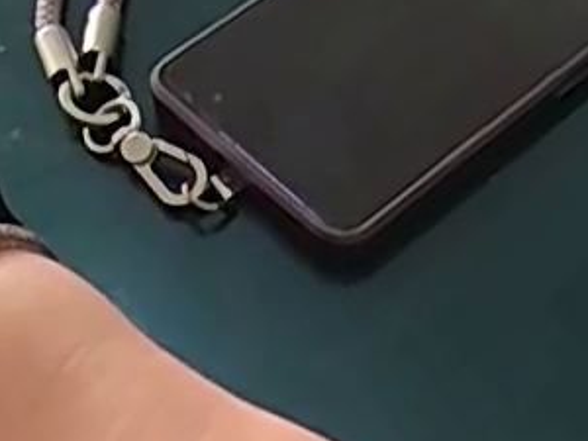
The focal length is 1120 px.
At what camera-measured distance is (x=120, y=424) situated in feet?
0.572

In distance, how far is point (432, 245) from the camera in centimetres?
30.2

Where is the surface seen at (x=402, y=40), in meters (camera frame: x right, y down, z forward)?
(0.029, -0.049, 0.309)

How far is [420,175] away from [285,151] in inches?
1.35

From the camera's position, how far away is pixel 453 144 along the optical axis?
29.1 centimetres

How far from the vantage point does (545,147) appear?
1.055 feet

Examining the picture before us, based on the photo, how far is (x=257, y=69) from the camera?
30.6cm

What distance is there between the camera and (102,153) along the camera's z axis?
0.985 feet

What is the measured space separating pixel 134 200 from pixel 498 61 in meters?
0.103

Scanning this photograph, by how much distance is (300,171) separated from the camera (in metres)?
0.285

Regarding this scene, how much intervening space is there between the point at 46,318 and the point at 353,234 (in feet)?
0.360

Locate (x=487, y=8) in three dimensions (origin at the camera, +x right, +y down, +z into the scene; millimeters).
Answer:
(52, -58, 312)

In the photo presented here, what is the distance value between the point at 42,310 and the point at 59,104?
0.420 feet

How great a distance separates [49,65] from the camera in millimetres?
307

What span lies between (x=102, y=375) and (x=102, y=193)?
120mm

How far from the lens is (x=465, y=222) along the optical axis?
0.307m

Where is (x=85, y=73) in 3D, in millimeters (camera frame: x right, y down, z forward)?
(-58, -41, 308)

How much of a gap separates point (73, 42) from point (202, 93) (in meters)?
0.045
